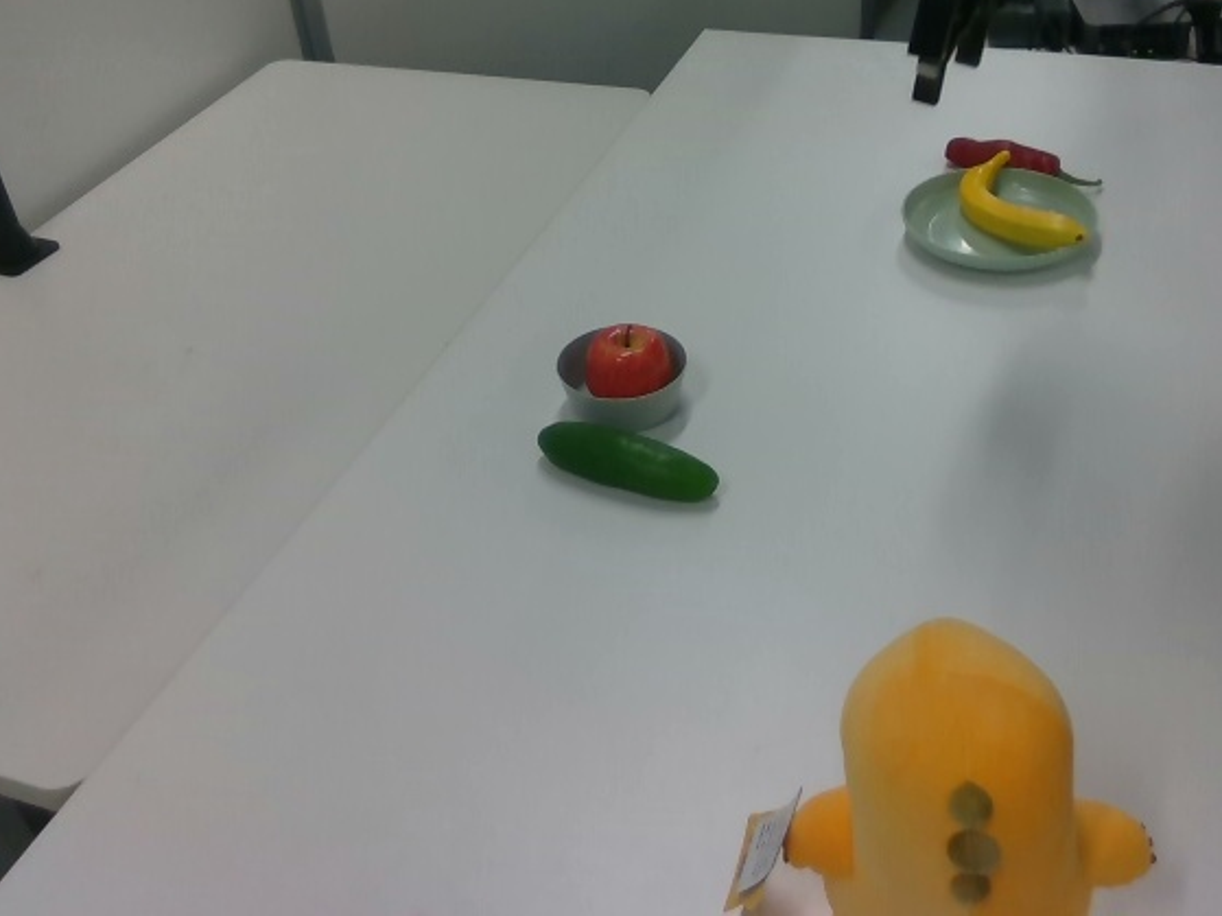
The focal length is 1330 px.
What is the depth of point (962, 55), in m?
1.149
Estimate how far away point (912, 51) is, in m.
1.045
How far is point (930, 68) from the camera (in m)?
1.070
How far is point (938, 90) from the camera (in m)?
1.076
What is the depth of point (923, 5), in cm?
102.5
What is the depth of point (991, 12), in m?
1.107
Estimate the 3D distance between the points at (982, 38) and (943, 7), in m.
0.129
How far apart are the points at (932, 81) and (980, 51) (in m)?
0.100
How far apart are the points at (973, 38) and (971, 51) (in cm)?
1.2
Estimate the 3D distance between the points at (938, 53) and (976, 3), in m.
0.055
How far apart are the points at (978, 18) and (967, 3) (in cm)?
8.3
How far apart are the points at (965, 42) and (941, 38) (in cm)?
12.6
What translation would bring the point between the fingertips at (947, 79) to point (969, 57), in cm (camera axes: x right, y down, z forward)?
2.5, -2.5, 2.6
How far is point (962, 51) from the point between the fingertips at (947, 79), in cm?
4.4
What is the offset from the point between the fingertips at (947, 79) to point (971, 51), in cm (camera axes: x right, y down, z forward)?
2.6, -2.9, 2.2
